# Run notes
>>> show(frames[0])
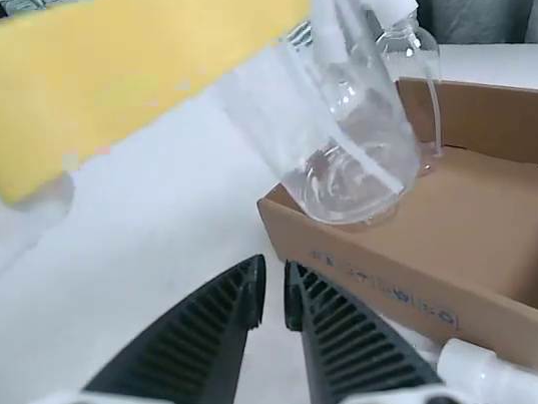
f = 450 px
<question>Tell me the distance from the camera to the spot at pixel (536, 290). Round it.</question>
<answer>About 0.24 m.</answer>
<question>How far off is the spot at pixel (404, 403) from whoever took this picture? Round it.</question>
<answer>About 0.08 m.</answer>
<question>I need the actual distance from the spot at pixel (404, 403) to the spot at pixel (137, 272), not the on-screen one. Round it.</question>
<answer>About 0.31 m.</answer>
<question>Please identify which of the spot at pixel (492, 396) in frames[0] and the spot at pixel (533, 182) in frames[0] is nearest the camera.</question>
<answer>The spot at pixel (492, 396) in frames[0].</answer>
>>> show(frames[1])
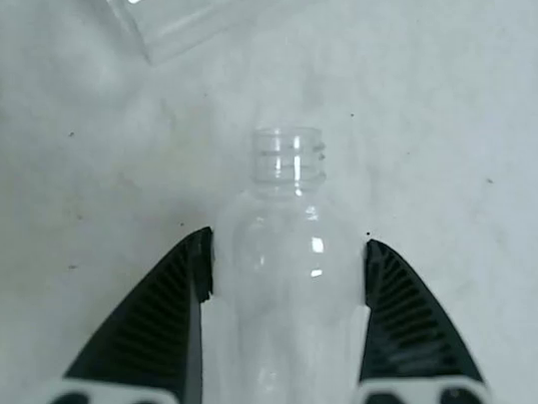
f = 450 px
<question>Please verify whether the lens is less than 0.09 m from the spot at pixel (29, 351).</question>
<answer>No.</answer>
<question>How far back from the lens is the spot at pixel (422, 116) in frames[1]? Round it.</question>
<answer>About 0.18 m.</answer>
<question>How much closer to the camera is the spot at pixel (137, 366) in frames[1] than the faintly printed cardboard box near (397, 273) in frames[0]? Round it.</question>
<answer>0.13 m.</answer>
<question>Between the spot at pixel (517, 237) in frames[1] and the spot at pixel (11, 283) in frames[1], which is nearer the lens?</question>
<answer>The spot at pixel (11, 283) in frames[1].</answer>
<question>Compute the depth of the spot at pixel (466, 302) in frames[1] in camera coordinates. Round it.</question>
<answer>About 0.18 m.</answer>
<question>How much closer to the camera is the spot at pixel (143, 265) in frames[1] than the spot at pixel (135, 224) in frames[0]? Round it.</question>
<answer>0.25 m.</answer>
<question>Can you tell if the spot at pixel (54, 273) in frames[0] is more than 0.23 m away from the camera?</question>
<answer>Yes.</answer>
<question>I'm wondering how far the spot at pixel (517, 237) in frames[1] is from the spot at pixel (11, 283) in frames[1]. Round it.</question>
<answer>About 0.19 m.</answer>
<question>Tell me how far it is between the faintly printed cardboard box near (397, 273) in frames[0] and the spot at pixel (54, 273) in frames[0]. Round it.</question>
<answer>About 0.29 m.</answer>
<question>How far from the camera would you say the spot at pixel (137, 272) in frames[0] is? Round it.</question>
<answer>About 0.36 m.</answer>
